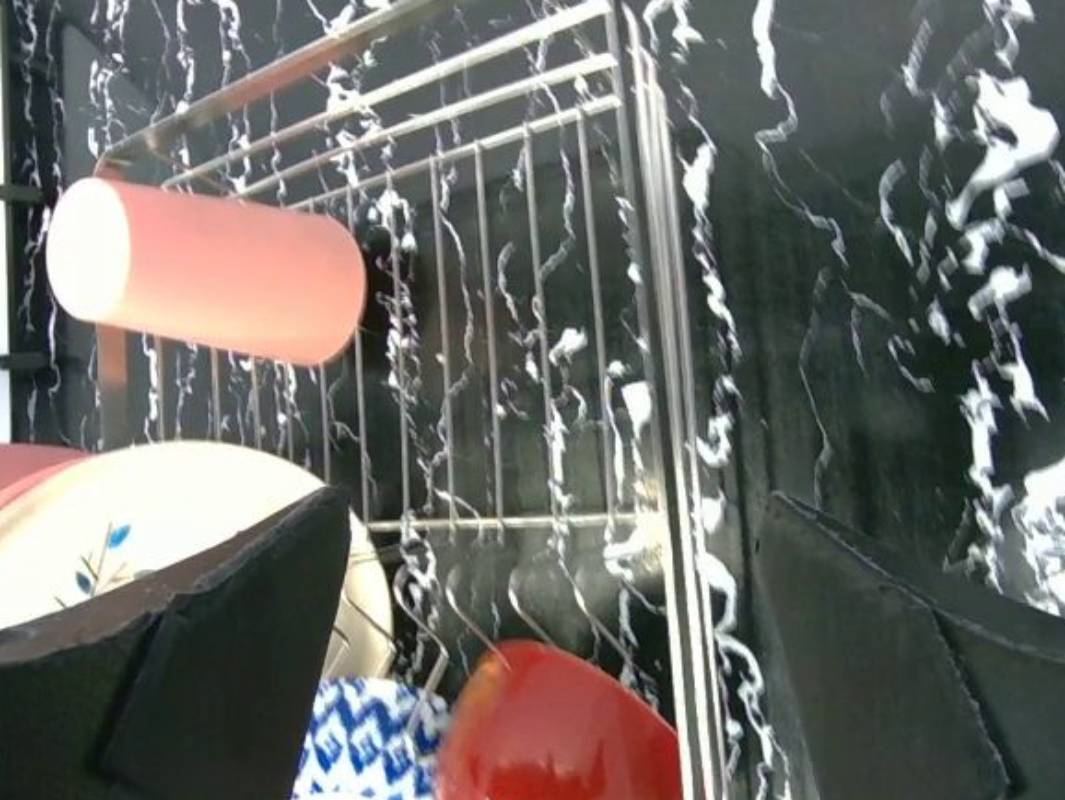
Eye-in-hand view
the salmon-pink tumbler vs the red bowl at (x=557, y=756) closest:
the red bowl
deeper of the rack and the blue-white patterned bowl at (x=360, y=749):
the blue-white patterned bowl
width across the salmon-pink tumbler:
2.8 in
